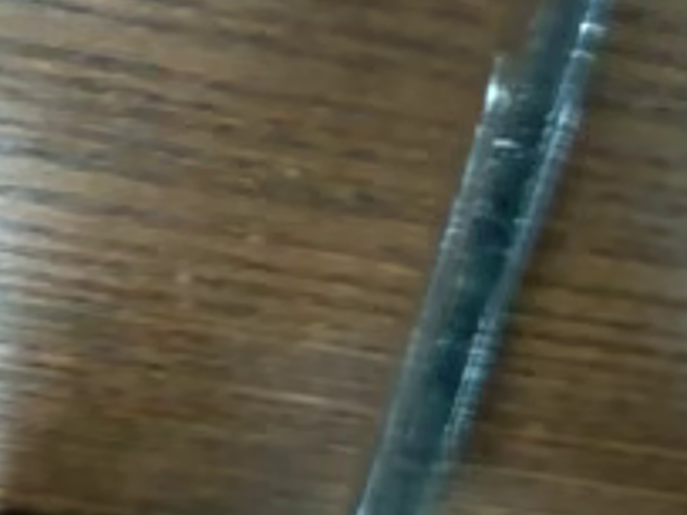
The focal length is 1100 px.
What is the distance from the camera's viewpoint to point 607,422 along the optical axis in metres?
0.09

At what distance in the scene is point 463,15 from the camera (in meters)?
0.07

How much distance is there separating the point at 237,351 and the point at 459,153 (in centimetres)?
2.4

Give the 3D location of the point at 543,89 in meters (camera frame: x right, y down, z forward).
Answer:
(0.014, -0.012, 0.077)

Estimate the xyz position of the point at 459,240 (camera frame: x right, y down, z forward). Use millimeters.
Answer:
(9, -1, 83)

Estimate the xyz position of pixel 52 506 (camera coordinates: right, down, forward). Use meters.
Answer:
(-0.025, 0.021, 0.096)

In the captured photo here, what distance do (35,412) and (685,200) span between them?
0.178ft

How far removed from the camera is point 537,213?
81 mm

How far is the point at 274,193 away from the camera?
0.265 ft

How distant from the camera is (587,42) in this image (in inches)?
2.96

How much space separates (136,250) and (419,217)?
2.2 cm

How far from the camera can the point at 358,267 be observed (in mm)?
84

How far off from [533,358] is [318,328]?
0.057 feet

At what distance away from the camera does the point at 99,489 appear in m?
0.10

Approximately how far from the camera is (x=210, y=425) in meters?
0.09

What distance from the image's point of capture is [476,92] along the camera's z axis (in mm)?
77

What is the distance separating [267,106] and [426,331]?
0.073 feet
